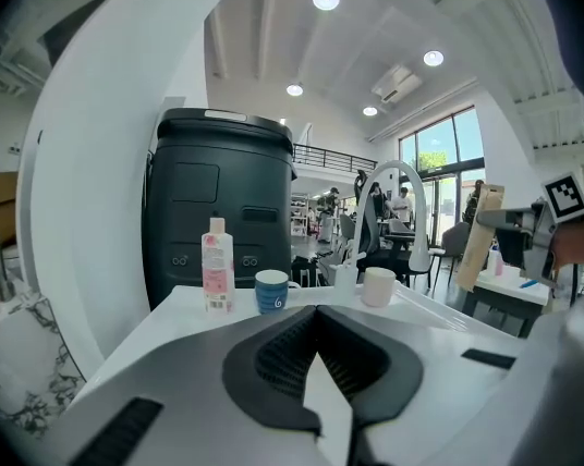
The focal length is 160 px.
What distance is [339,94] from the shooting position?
174.60 inches

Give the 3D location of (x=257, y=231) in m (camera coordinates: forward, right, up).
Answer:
(0.558, -0.117, 0.005)

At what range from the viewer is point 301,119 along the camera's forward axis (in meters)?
5.081

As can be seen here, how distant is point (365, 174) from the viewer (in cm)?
119.3

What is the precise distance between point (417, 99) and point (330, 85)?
2.847m

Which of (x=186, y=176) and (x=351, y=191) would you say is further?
(x=351, y=191)

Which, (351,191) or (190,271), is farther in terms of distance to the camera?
(351,191)

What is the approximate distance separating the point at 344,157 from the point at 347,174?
2.326 feet

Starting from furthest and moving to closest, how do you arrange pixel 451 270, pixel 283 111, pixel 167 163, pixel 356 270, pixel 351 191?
pixel 351 191 > pixel 283 111 > pixel 451 270 > pixel 167 163 > pixel 356 270

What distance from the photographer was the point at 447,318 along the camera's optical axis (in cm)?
27.7

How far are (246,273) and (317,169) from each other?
18.772ft

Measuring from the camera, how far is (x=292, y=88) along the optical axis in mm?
4070

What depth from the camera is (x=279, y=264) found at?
60.6cm

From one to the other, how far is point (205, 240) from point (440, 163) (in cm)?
617.5

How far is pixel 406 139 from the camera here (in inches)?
188.68

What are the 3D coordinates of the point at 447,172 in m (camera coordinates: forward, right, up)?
(3.430, 4.541, 1.800)

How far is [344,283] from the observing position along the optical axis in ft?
1.265

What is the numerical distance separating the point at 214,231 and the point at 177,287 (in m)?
0.219

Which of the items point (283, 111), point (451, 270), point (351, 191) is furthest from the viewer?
point (351, 191)

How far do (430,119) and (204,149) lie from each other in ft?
20.671

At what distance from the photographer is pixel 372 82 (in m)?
3.564

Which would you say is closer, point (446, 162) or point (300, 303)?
point (300, 303)

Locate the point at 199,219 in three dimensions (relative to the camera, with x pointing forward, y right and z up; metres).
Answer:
(0.495, -0.292, 0.041)
